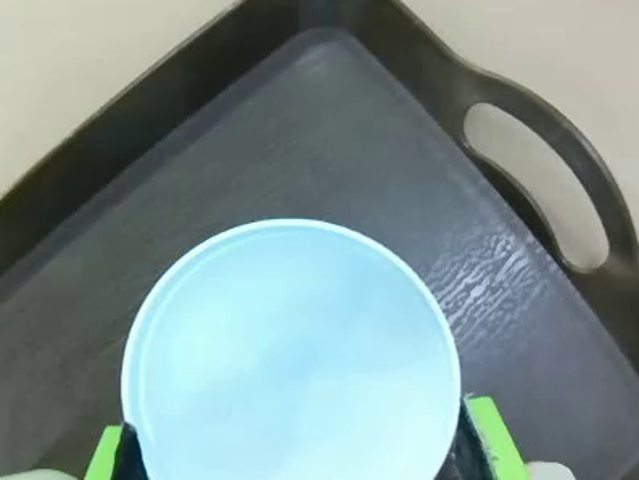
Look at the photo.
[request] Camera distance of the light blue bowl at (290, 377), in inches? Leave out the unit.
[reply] 7.7
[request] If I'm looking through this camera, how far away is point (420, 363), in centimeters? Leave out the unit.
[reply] 18.5
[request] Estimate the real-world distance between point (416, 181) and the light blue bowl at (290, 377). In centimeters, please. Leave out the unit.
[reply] 10.1
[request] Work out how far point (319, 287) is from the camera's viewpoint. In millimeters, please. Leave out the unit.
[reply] 195
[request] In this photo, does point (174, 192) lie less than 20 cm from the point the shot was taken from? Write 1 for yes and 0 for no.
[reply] 0
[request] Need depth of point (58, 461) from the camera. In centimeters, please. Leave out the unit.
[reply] 23.7
